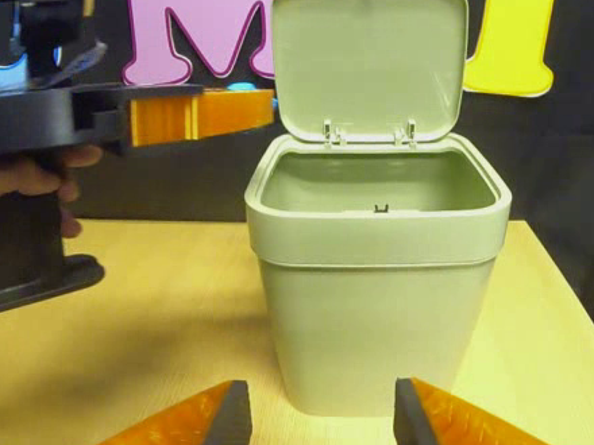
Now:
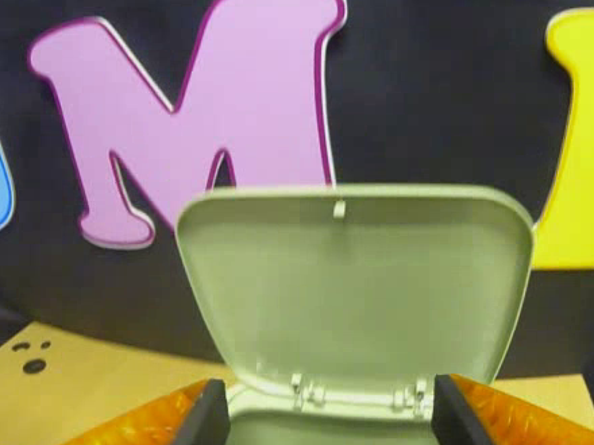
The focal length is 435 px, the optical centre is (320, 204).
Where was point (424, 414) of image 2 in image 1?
[414, 146]
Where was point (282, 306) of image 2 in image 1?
[328, 54]
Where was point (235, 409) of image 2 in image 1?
[281, 153]
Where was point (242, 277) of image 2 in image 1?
[307, 34]
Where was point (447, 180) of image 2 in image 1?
hidden
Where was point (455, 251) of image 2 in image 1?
[434, 17]
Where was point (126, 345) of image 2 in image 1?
[130, 212]
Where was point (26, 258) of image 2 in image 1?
hidden
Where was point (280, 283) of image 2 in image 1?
[330, 36]
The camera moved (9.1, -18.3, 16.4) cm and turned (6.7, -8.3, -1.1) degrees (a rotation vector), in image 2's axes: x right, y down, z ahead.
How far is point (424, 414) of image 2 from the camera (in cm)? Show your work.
Match in image 1: (414, 146)
Lens distortion: too large to triangulate
Depth by eye ≈ 26.4 cm
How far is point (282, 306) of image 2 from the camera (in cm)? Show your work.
Match in image 1: (328, 54)
Lens distortion: too large to triangulate
Depth by eye ≈ 24.3 cm
